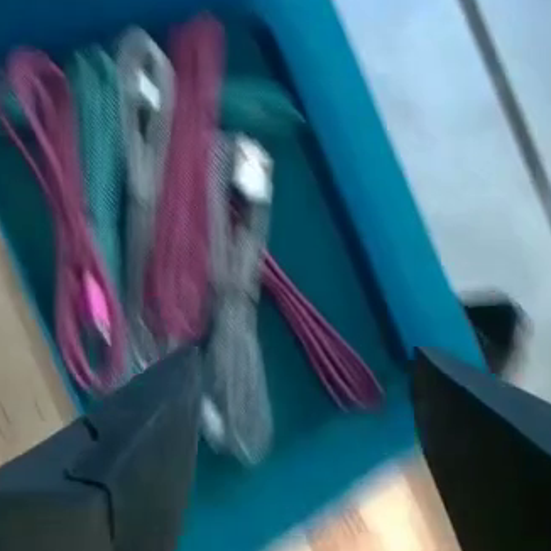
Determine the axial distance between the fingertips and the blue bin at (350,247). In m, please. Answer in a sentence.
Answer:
Ignoring sideways offset, the blue bin at (350,247) is ahead of the fingertips along the gripper's pointing direction by 0.212 m.
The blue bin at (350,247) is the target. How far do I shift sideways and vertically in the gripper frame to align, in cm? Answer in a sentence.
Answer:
The in-plane displacement from the gripper axis to the blue bin at (350,247) amounts to 4.1 cm to the right and 4.4 cm down.
